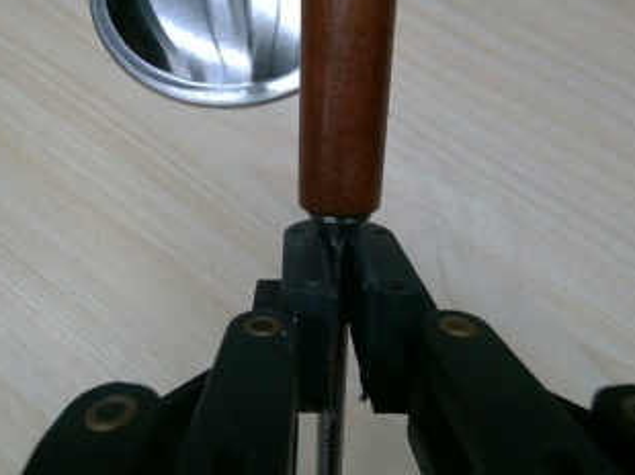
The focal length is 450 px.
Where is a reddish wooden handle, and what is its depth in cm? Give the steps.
Position in the image: (349, 9)
Opposite edges: (300, 99), (388, 100)
Span in pixels = √((388 - 300)² + (100 - 99)²) = 88 px
Physical span ≈ 1.6 cm
Distance = focal length × physical span / span in pixels = 450 × 1.6 / 88 = 8.2 cm
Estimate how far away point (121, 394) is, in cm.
6.0
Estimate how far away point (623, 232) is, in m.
0.192
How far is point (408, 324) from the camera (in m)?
0.076
